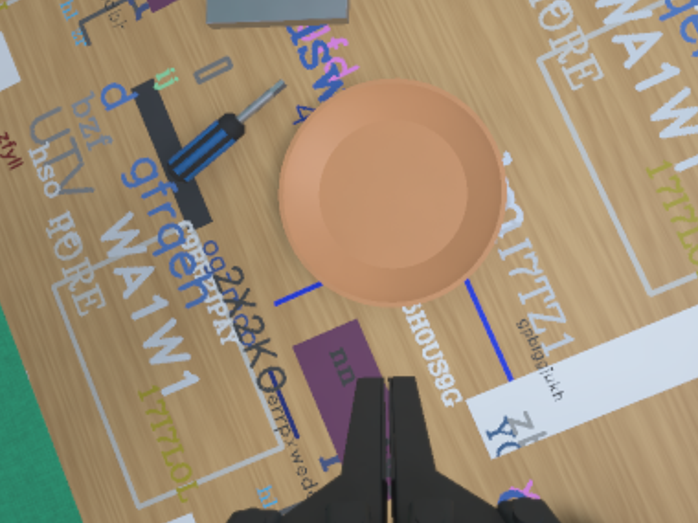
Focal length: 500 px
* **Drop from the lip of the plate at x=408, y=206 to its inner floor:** 1.1 cm
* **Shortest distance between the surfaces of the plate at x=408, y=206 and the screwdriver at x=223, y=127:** 2.6 cm
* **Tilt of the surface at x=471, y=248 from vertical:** 60 deg
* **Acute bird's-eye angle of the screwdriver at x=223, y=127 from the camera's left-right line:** 39 deg
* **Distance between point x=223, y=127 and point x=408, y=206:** 12.5 cm
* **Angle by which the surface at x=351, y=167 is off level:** 0 deg
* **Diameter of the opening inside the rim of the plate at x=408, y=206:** 13.2 cm
